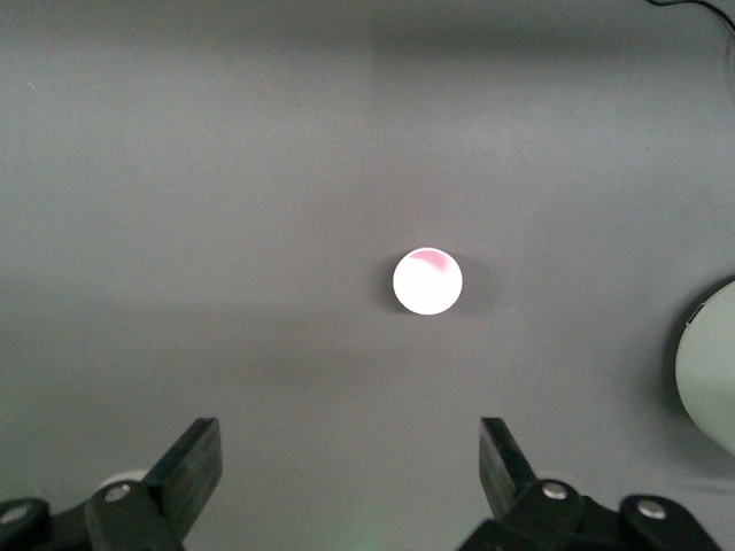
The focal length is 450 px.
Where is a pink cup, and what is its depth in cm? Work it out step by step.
Position in the image: (428, 282)
Endpoints: (397, 266), (458, 297)
Span in pixels = √((458 − 397)² + (297 − 266)²) = 68 px
Actual span ≈ 7.9 cm
Depth = focal length × actual span ÷ span in pixels = 450 × 7.9 ÷ 68 = 52.3 cm
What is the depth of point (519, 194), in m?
0.55
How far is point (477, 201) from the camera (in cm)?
56.0
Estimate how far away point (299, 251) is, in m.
0.59
